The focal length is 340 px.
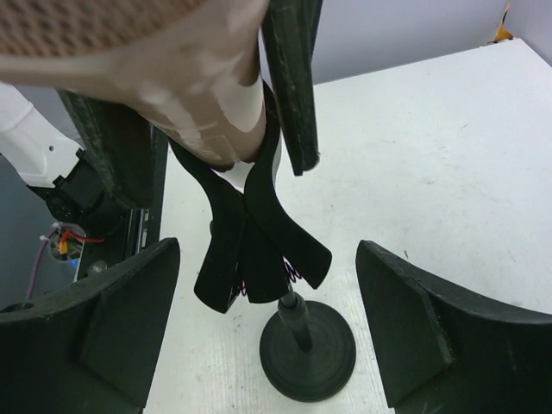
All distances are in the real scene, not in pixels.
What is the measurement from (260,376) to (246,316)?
0.241 feet

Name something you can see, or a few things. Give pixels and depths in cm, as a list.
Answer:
- black forked clip [251, 233]: 12.5 cm

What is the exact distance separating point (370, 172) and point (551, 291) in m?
0.267

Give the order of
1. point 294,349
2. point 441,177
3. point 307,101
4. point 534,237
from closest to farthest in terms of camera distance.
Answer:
point 307,101 → point 294,349 → point 534,237 → point 441,177

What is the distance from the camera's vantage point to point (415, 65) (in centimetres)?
65.9

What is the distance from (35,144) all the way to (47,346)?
41.7 cm

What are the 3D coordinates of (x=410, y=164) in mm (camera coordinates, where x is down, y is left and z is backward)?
(-64, -210, -523)

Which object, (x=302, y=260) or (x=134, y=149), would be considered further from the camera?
(x=302, y=260)

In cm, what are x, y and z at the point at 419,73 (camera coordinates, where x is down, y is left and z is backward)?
(-25.1, -27.6, -64.1)

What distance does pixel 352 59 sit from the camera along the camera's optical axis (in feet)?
2.308

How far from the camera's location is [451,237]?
44.2cm

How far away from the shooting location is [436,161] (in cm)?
51.7

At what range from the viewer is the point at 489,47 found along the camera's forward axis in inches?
25.56

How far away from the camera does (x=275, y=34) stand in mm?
64

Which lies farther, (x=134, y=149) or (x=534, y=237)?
(x=534, y=237)

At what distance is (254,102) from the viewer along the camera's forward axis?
90mm

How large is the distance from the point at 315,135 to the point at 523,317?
0.181 feet

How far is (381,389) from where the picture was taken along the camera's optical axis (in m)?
0.357
